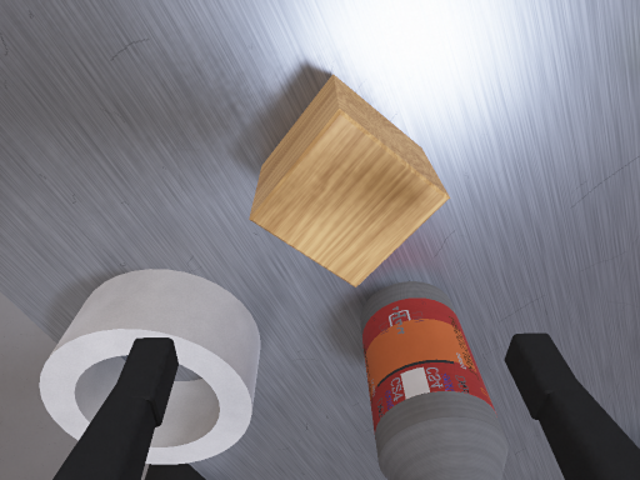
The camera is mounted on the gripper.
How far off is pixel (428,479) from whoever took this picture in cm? 17.7 cm.
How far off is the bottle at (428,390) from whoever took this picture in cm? 19.6 cm.
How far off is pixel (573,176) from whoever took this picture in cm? 22.7 cm.
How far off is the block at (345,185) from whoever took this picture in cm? 16.7 cm.
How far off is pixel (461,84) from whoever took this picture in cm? 20.2 cm.
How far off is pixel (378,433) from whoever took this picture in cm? 20.3 cm.
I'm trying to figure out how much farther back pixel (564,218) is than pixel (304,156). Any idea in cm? 7.9 cm.
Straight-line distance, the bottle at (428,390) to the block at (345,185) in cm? 9.8 cm.
